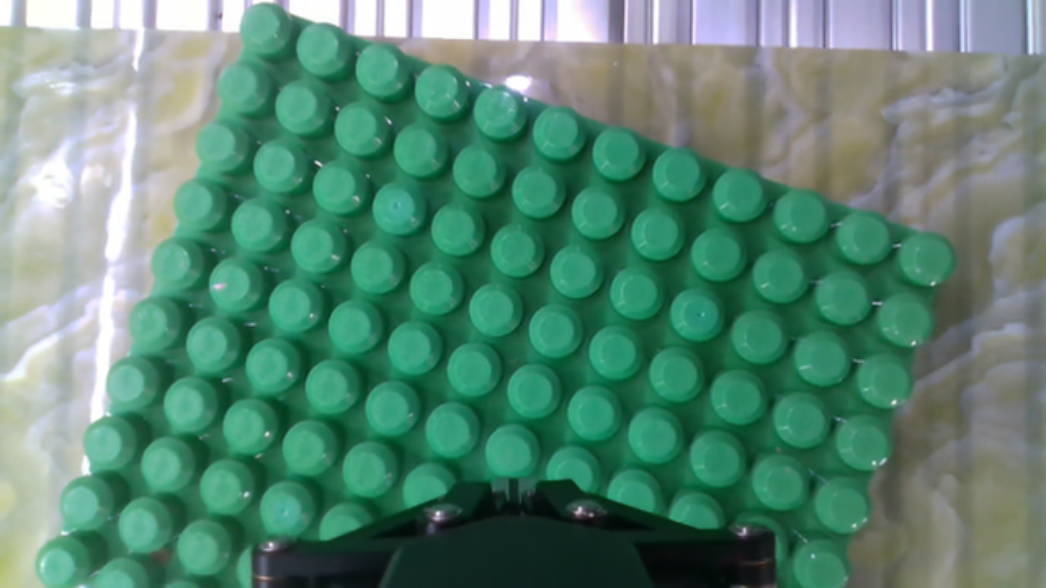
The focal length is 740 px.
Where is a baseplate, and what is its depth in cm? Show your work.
Pixel: (484, 293)
Endpoints: (152, 292), (850, 534)
Span in pixels = sqrt((850 - 152)^2 + (534 - 292)^2) = 739 px
Physical span: about 36.6 cm
Distance from the camera = focal length * physical span / span in pixels = 740 * 36.6 / 739 = 36.6 cm
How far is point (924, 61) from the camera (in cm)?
43.4
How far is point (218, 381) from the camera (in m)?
0.377
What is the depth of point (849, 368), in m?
0.362
